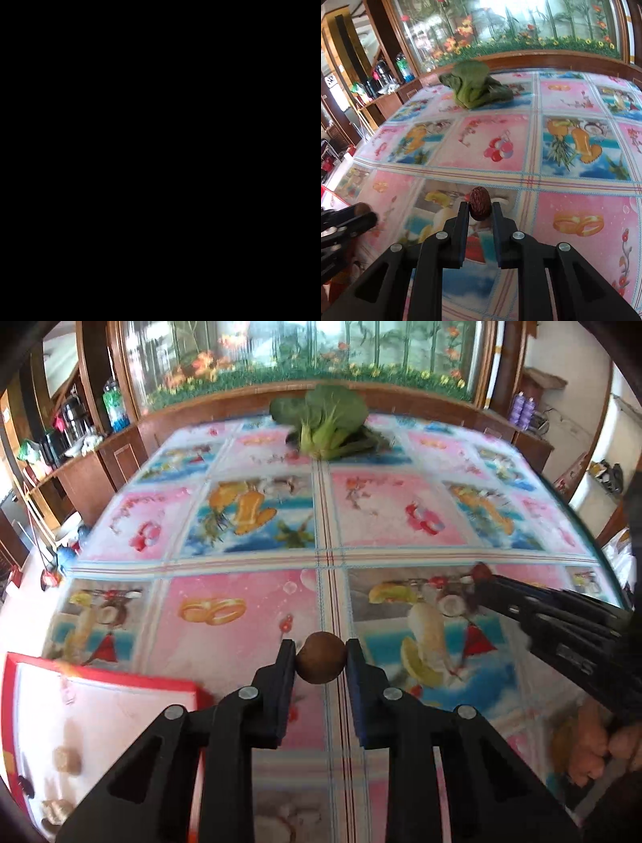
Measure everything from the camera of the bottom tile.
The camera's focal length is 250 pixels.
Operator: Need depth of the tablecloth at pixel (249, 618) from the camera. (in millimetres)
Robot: 162
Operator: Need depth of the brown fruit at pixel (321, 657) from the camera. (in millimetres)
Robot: 110
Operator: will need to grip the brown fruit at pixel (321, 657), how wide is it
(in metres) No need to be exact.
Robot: 0.02
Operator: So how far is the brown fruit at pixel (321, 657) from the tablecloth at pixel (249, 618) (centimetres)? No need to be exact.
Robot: 7
